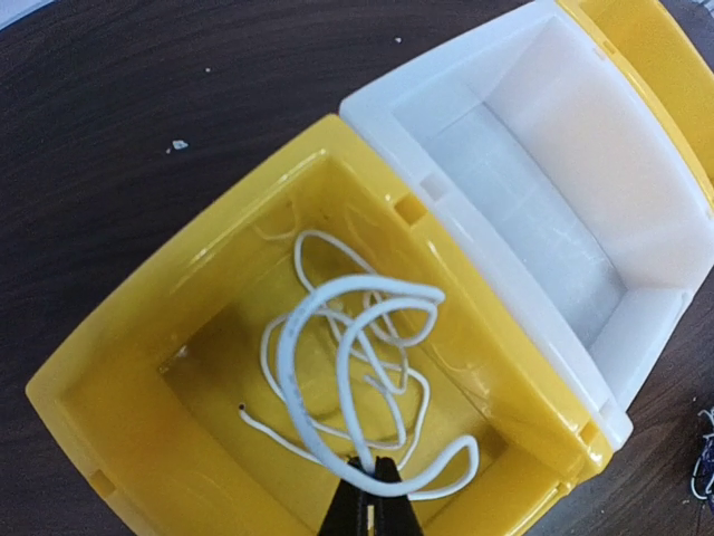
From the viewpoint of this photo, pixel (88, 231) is 15.2 cm away.
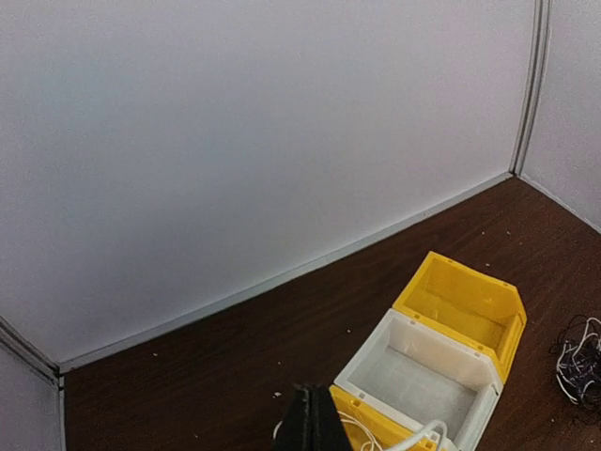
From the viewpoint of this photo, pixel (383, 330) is 35.7 cm away.
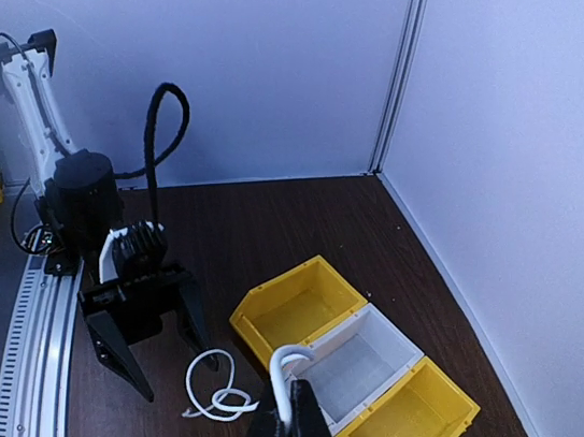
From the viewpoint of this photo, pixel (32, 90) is 33.7 cm away.
